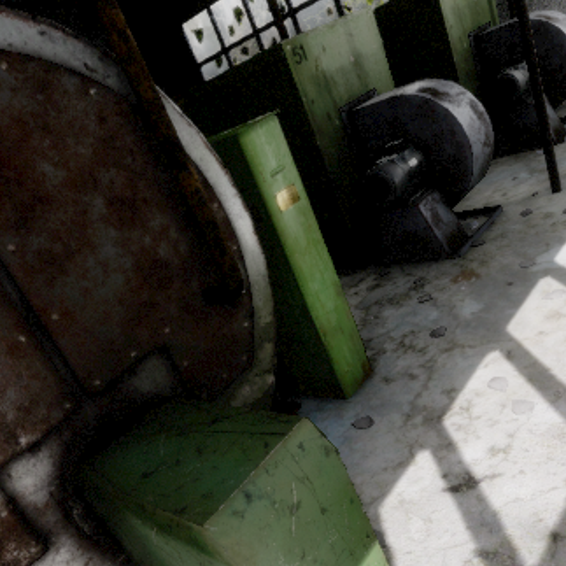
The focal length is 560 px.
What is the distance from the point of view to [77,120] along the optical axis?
3.33 m

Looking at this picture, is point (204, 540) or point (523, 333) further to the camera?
point (523, 333)

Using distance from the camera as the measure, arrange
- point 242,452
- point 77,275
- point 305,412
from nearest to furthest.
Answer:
point 242,452 → point 77,275 → point 305,412

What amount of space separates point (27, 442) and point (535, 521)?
114 inches

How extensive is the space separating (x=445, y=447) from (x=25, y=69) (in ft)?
11.6

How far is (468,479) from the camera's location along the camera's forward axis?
357 centimetres

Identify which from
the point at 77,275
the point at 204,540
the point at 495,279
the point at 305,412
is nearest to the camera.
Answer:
the point at 204,540

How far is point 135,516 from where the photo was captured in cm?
253

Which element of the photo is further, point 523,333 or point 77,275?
point 523,333

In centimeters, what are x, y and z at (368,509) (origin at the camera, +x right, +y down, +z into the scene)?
(58, 155, 366)

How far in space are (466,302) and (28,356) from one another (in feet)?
14.2

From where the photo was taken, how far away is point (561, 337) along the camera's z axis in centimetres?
464

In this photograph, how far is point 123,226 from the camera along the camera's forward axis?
3476 millimetres

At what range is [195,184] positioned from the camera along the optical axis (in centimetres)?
340

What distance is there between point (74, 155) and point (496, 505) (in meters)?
3.24

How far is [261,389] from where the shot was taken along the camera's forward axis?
4241 millimetres

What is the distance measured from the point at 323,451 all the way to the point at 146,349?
4.93ft

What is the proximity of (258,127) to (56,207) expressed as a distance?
5.90ft

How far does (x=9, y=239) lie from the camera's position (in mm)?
2993

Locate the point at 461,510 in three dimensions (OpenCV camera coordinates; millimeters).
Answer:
(1108, 1427, 3353)

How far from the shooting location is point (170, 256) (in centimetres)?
370

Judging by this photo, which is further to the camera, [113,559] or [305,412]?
[305,412]

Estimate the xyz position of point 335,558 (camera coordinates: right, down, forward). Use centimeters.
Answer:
(24, 129, 247)
